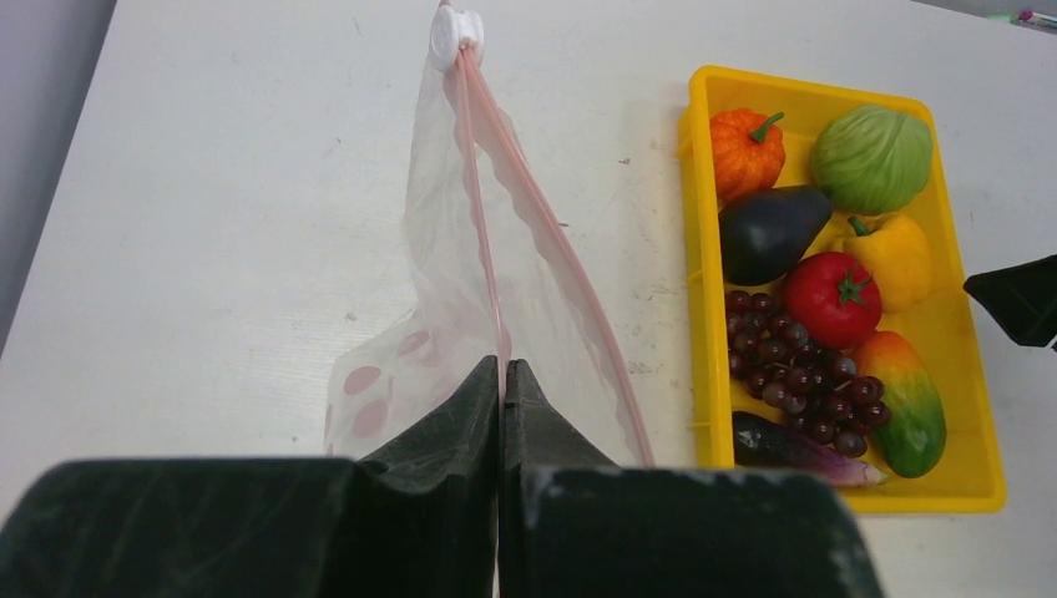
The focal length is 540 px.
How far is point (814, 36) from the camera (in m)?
0.587
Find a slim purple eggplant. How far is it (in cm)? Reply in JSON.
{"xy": [768, 445], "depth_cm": 41.5}
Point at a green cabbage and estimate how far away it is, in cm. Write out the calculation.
Pixel: (871, 152)
Edges: (855, 212), (886, 108)
Apparent span = √((886 − 855)² + (212 − 108)²) = 109 px
Real span ≈ 9.3 cm
Distance from the camera = focal length × real span ÷ apparent span = 540 × 9.3 ÷ 109 = 46.1 cm
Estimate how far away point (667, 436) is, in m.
0.446
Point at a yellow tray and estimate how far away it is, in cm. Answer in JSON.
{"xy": [962, 486], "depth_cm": 43.4}
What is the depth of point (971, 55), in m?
0.627
